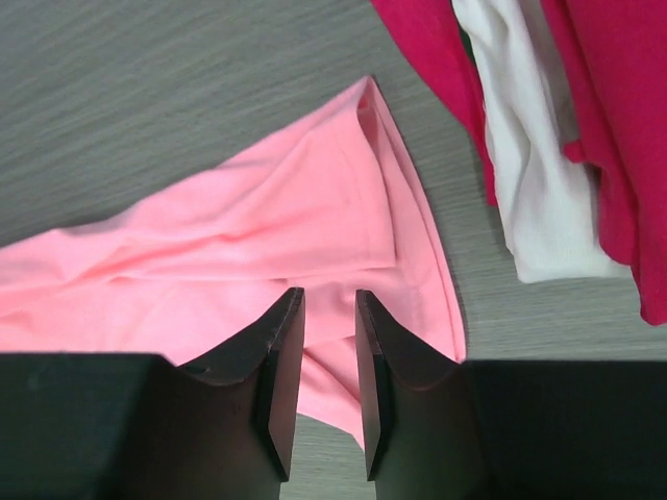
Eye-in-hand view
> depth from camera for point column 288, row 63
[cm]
25.0
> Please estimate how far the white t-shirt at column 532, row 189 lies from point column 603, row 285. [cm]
8.9
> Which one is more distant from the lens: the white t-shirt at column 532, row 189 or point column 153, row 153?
point column 153, row 153
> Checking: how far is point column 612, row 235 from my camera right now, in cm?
14.5
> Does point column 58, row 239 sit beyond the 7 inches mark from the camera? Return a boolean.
true
